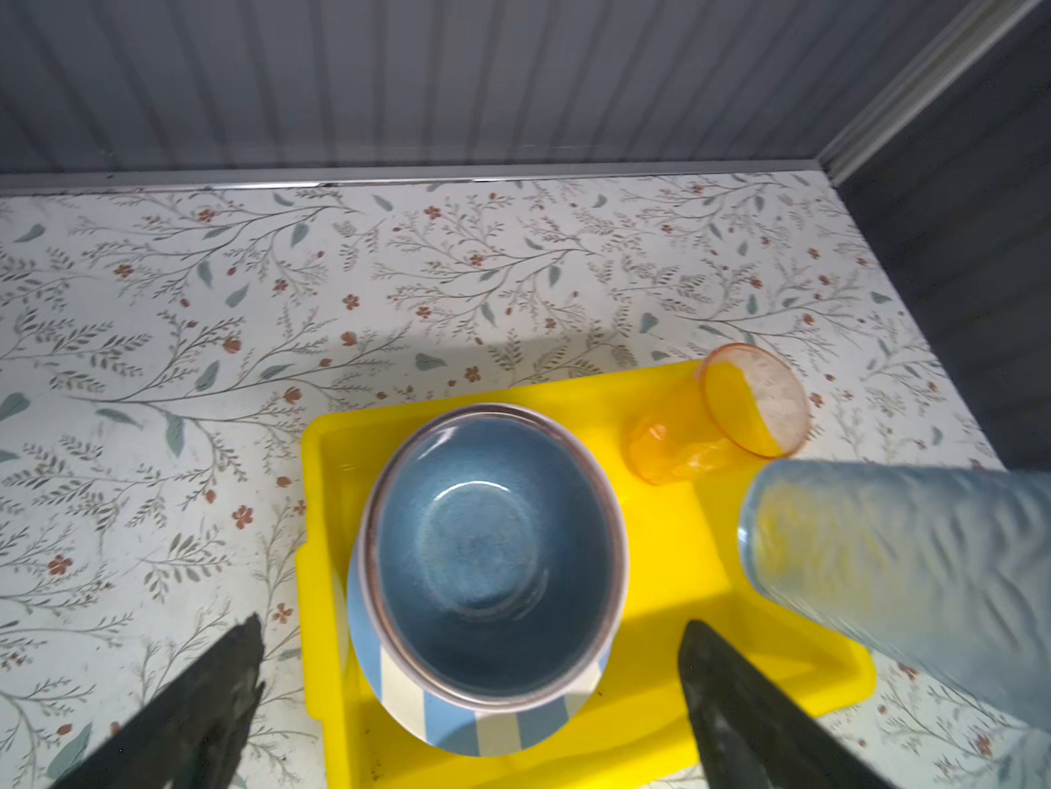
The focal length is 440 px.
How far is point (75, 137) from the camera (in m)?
0.446
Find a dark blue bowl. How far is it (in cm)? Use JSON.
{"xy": [493, 535], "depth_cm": 29.7}
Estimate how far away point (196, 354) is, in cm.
40.6
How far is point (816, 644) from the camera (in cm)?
33.2
